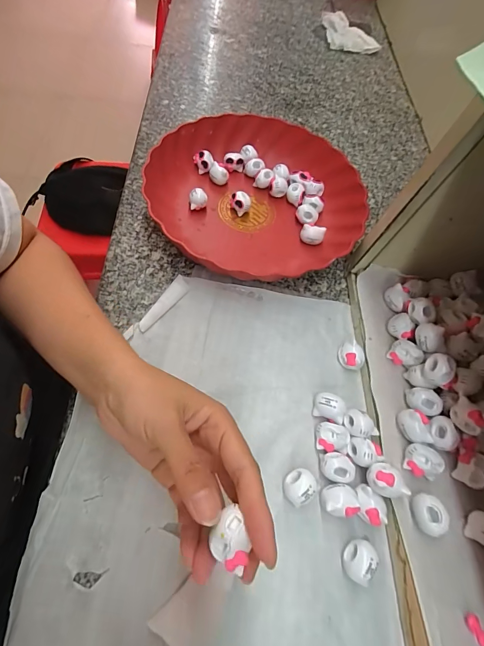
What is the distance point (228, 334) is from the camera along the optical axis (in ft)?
1.069

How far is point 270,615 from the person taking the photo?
0.245m

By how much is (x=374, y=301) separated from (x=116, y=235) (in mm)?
283

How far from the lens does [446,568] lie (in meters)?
0.270

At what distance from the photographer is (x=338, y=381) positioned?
33.0cm

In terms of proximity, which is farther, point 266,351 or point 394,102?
point 394,102

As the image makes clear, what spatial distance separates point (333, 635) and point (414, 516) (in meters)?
0.094

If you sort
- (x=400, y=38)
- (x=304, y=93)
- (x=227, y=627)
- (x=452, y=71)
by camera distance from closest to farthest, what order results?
(x=227, y=627) < (x=304, y=93) < (x=452, y=71) < (x=400, y=38)

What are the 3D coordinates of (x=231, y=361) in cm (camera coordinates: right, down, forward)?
(-1.3, 3.3, 31.6)

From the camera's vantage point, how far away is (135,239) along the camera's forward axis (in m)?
0.361

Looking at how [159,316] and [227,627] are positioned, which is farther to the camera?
[159,316]

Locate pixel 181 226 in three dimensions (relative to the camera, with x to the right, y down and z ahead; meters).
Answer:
(-0.073, -0.115, 0.378)

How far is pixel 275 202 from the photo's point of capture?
0.420m

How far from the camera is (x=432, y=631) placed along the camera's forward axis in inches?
9.96

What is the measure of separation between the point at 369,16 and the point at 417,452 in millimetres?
878

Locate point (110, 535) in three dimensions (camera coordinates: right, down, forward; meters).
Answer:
(-0.096, 0.149, 0.245)

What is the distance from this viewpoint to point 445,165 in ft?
0.812

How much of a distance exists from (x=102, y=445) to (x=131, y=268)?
17.4 centimetres

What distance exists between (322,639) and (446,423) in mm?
174

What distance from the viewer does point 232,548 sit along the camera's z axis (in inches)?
6.76

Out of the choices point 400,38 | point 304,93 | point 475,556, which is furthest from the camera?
point 400,38

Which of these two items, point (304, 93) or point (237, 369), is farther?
point (304, 93)

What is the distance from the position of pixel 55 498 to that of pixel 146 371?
0.129 metres
